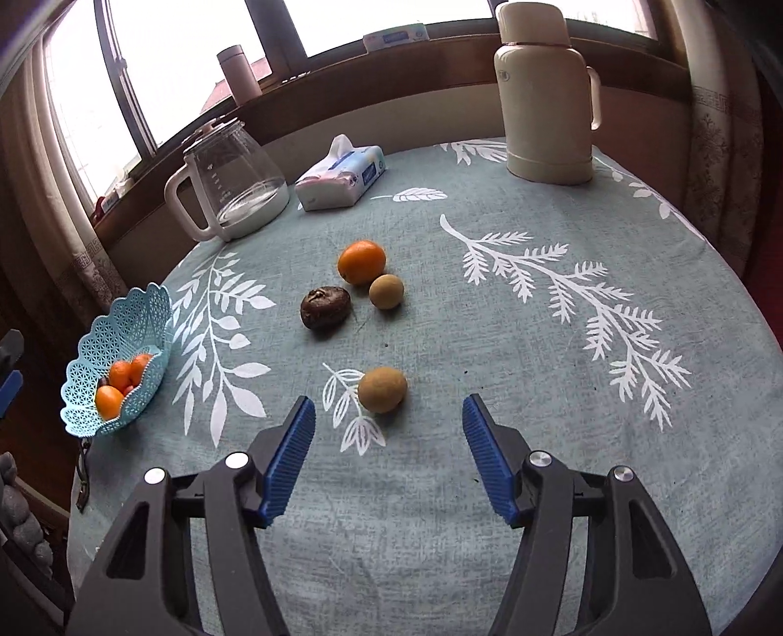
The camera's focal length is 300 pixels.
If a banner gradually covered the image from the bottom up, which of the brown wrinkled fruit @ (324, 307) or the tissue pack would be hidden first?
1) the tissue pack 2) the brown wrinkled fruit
2)
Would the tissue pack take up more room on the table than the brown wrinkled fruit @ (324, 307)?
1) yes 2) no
1)
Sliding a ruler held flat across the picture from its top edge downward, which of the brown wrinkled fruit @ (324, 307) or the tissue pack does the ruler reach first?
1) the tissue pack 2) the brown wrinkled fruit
1)
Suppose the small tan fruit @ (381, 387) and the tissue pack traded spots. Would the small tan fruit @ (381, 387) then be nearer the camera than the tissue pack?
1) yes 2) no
2)
